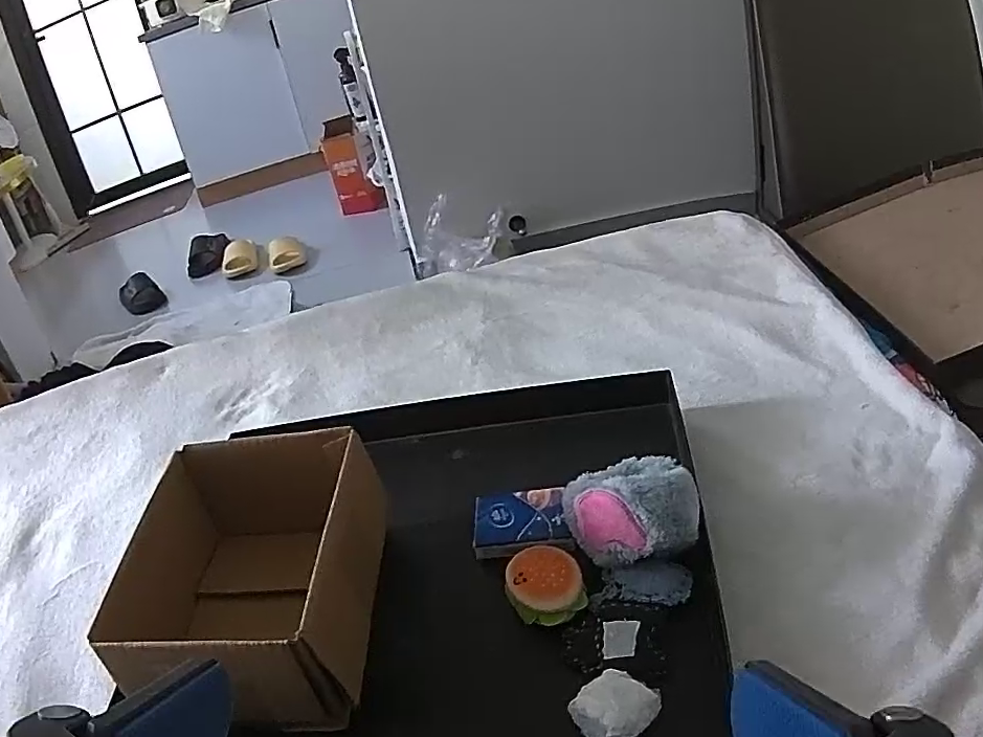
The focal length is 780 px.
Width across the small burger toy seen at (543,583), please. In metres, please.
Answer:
0.047 metres
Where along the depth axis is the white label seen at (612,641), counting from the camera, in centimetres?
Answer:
The white label seen at (612,641) sits about 43.6 centimetres away.
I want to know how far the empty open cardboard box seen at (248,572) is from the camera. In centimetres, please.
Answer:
Roughly 54.6 centimetres.
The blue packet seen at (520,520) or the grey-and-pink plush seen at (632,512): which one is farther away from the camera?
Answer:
My answer is the blue packet.
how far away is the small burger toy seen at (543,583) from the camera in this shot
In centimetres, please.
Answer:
Looks like 46.6 centimetres.
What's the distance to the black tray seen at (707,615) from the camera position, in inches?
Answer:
Somewhere near 17.7 inches.
